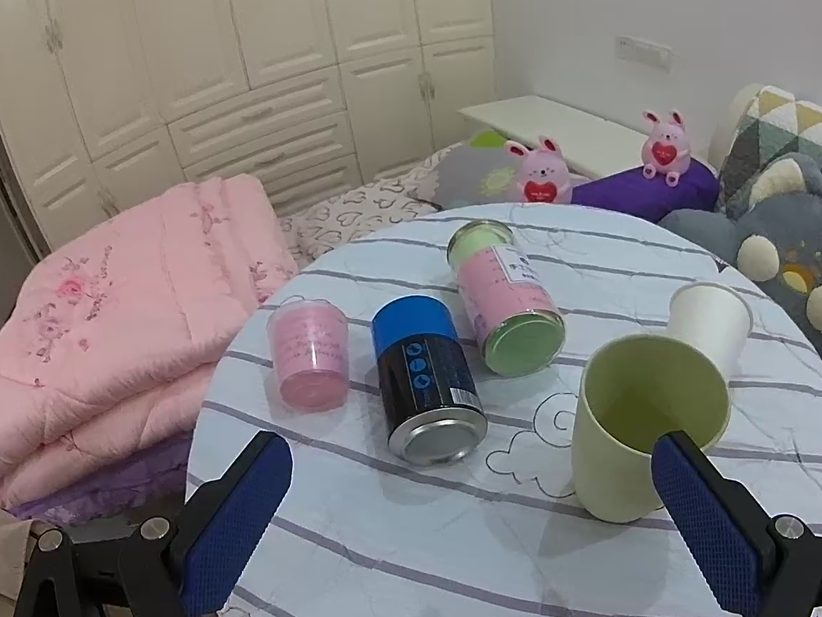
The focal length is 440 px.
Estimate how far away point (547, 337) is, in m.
0.318
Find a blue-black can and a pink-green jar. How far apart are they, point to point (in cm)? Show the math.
Blue-black can: at (426, 382), depth ≈ 26.6 cm
Pink-green jar: at (507, 297), depth ≈ 31.6 cm
Gap in the image plane ≈ 7.6 cm
Depth gap = 31.6 - 26.6 = 5.0 cm
Distance = √(gap in the image plane² + depth gap²) = √(7.6² + 5.0²) = 9.1 cm
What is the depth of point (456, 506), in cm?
26.0
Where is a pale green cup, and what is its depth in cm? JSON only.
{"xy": [641, 417], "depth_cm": 24.7}
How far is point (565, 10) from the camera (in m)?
1.392
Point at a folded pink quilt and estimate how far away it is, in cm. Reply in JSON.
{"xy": [111, 325], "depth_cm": 67.2}
